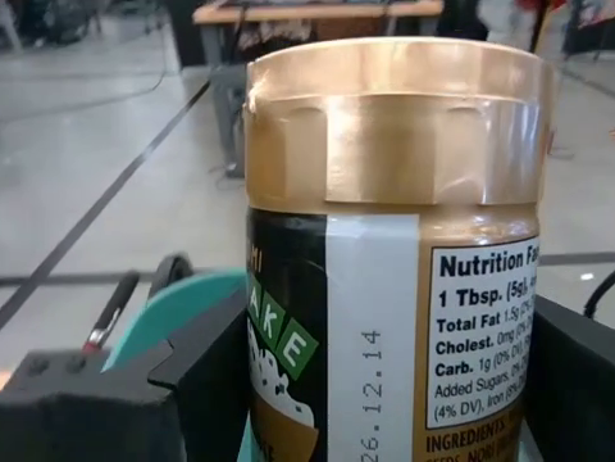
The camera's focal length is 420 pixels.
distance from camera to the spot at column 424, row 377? 7 centimeters
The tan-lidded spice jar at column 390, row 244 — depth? 6 centimeters
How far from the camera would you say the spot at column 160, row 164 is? 263 centimeters
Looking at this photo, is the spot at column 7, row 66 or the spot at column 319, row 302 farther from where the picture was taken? the spot at column 7, row 66
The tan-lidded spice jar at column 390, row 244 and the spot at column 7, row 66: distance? 613 centimeters
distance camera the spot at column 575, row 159 235 centimeters
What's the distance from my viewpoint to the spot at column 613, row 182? 210 centimeters
